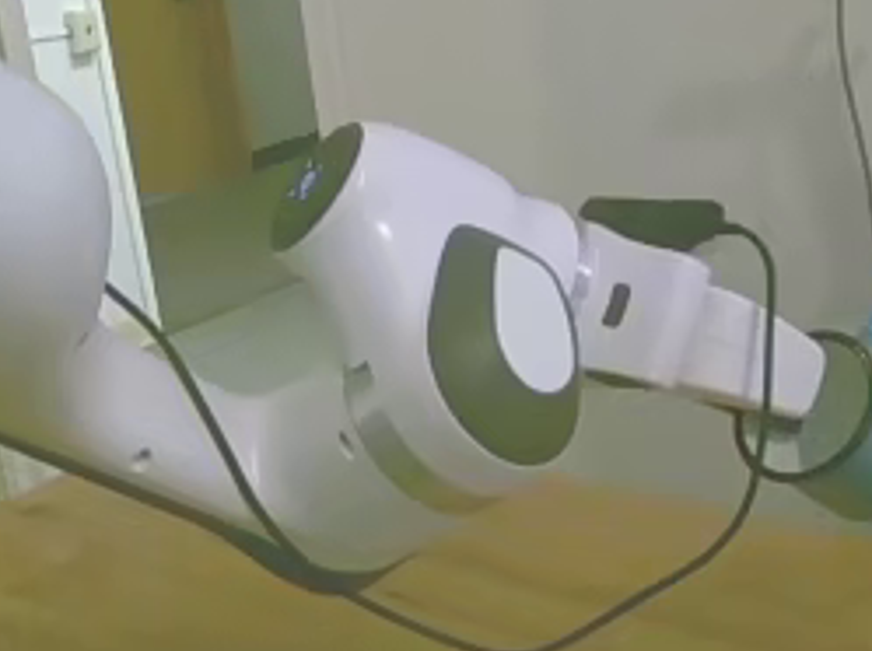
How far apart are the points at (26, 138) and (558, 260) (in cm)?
25.7
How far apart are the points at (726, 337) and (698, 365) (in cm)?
1.8
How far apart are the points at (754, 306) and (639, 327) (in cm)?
5.6
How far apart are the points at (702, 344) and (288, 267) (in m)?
0.195
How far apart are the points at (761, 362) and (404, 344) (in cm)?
17.6
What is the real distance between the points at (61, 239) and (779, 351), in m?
0.335
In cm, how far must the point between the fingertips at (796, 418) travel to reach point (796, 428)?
1.2
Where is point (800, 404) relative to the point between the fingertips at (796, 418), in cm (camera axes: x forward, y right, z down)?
-14.5, -3.9, -2.5
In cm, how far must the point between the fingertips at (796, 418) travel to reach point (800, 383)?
15.5
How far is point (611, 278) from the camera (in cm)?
64.8
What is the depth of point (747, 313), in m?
0.635
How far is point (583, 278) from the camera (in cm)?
64.5
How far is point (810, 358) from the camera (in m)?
0.649
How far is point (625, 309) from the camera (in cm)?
63.6
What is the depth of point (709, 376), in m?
0.629
